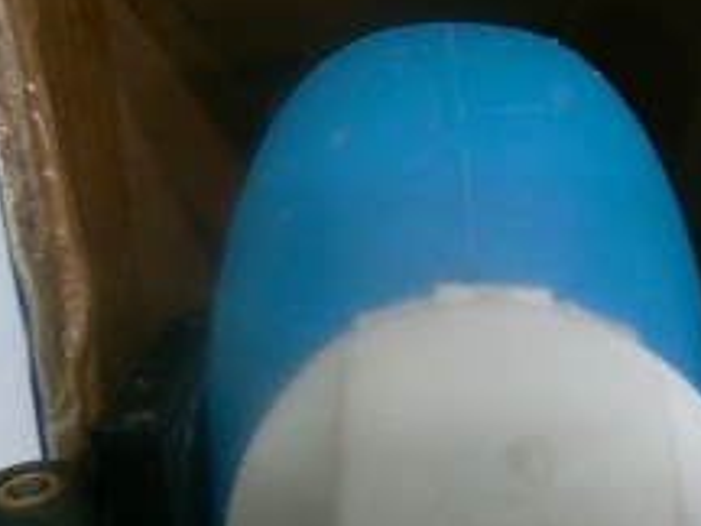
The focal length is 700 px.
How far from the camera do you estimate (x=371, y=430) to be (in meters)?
0.06

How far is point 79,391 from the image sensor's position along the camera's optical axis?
2.78 inches

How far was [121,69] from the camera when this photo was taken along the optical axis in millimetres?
91

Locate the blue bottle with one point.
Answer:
(462,222)

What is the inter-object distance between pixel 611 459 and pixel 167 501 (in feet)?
0.14

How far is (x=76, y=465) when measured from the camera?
0.225 ft

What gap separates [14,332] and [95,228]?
0.613ft

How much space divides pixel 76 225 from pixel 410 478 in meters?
0.04

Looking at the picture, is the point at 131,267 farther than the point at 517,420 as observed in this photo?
Yes

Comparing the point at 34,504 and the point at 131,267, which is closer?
the point at 34,504

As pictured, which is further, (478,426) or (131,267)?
(131,267)

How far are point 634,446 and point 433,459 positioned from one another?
1.7cm

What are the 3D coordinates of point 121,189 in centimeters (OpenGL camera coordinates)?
(-2.8, 0.9, -8.6)

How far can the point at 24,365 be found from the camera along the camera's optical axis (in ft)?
0.79

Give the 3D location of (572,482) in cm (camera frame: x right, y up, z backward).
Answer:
(1.8, -1.8, -5.6)

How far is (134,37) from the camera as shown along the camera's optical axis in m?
0.10

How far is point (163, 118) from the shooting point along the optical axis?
105 millimetres

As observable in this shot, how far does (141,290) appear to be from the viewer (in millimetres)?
89
